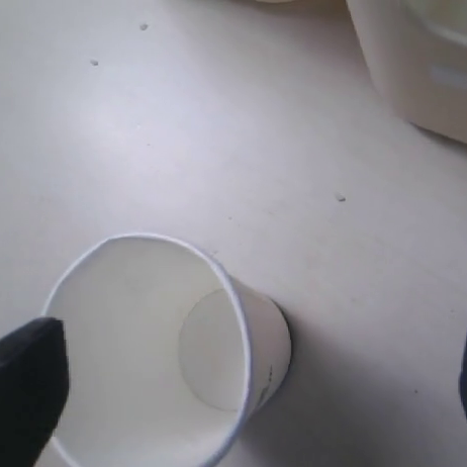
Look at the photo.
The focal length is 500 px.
gripper has to go left to reach the paper cup at (178,351)? yes
After going 20 centimeters forward, am I still short of the paper cup at (178,351)? no
